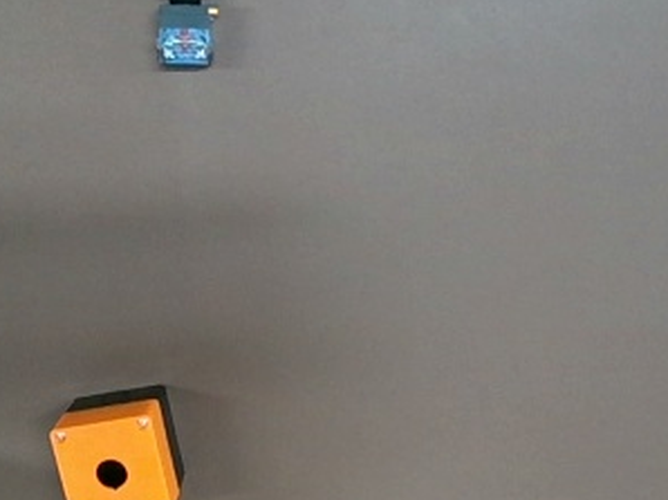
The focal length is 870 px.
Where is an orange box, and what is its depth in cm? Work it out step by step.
Pixel: (115, 442)
Edges: (60, 469), (177, 448)
Span in the image = √((177 - 60)² + (469 - 448)²) = 119 px
Physical span ≈ 8.2 cm
Distance = focal length · physical span / span in the image = 870 · 8.2 / 119 = 59.9 cm
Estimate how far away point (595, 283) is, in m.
0.648
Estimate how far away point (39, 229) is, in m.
0.632
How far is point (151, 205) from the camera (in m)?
0.629
